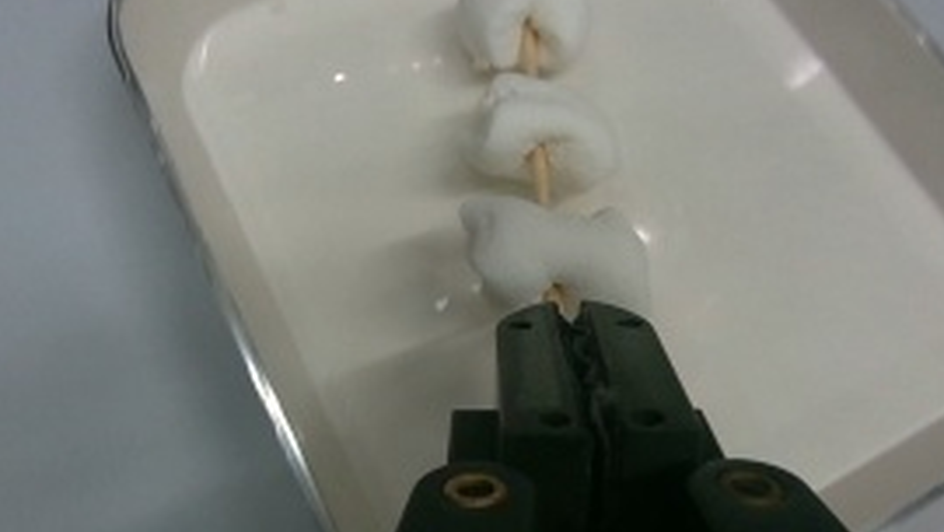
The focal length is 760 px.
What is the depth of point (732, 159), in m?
0.160
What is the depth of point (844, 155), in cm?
16.5
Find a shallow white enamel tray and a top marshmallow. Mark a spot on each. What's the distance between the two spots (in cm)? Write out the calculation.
Shallow white enamel tray: pixel (886, 316), depth: about 15.0 cm
Top marshmallow: pixel (505, 1), depth: about 14.9 cm
Difference across the image: about 9.8 cm
Depth difference = 15.0 - 14.9 = 0.1 cm
Straight-line distance = sqrt(difference across the image^2 + depth difference^2) = sqrt(9.8^2 + 0.1^2) = 9.8 cm
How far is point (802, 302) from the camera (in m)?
0.148
